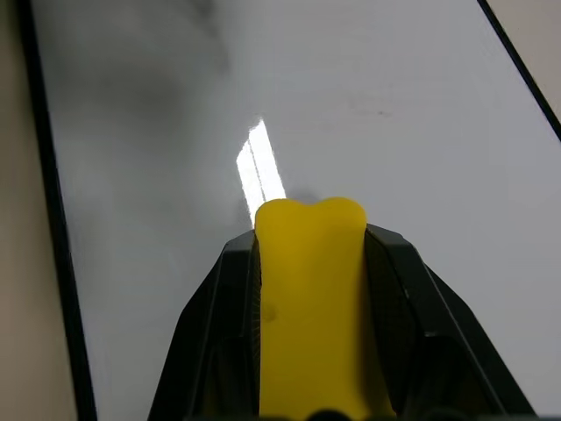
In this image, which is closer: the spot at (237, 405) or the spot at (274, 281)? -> spot at (237, 405)
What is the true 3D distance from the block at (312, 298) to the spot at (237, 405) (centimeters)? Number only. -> 2.9
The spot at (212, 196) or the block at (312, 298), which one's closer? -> block at (312, 298)
